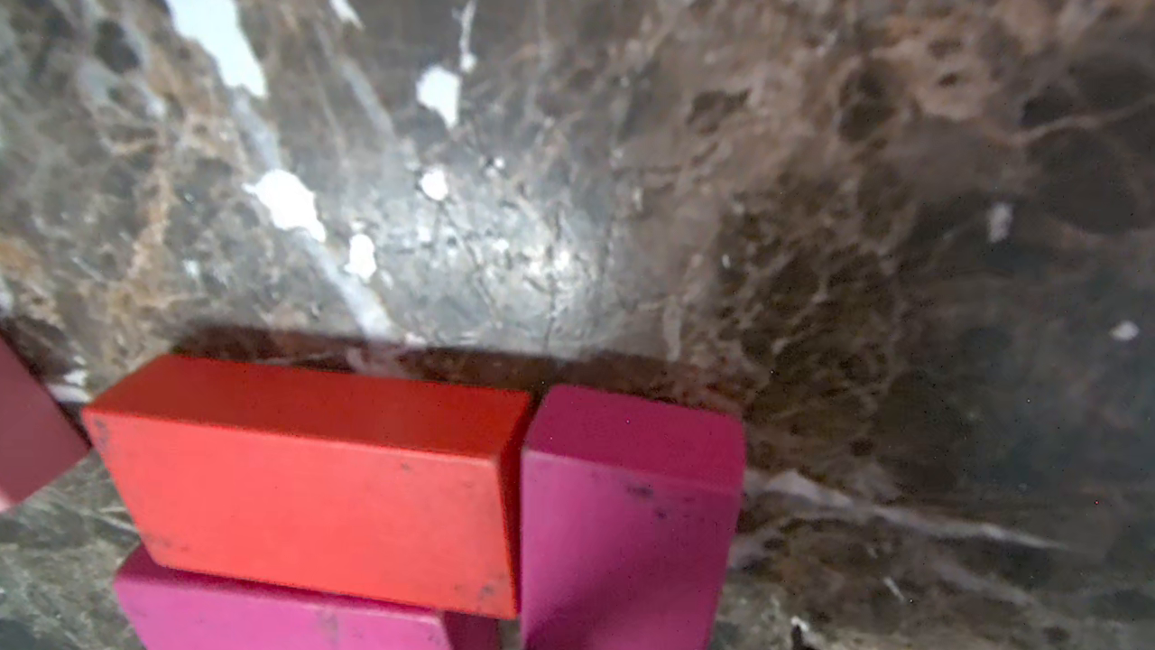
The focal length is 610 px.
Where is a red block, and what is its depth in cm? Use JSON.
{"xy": [316, 479], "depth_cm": 8.3}
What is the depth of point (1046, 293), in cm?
7.4
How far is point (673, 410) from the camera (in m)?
0.084
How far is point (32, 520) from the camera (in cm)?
12.1
